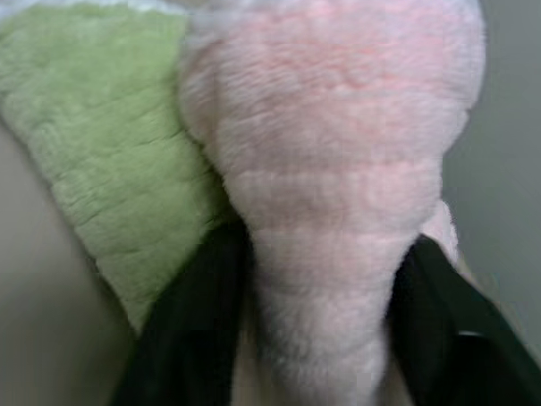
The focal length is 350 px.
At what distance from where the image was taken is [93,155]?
0.282 ft

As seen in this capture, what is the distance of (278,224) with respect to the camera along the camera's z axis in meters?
0.069

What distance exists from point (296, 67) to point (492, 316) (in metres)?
0.057

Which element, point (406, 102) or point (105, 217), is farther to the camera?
point (105, 217)

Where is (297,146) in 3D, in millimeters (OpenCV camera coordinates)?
(5, -10, 63)

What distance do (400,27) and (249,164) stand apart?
36 mm

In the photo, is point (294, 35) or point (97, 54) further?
point (97, 54)

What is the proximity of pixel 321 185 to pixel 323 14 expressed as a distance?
3.0cm

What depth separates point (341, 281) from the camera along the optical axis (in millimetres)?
67

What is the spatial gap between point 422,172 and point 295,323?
3.9 centimetres

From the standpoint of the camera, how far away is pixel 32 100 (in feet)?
0.283

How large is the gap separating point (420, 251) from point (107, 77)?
0.084m

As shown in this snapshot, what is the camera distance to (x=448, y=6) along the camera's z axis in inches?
2.51

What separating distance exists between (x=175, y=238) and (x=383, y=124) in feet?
0.178

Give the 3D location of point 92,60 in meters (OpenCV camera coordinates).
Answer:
(-0.045, -0.036, 0.088)

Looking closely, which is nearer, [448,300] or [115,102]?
[448,300]

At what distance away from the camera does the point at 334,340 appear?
0.231 ft

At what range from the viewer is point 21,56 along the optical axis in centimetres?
8.7

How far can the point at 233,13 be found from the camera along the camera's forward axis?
0.213 ft

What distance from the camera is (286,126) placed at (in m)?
0.063

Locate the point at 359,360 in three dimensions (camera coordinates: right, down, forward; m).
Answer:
(0.019, 0.033, 0.073)
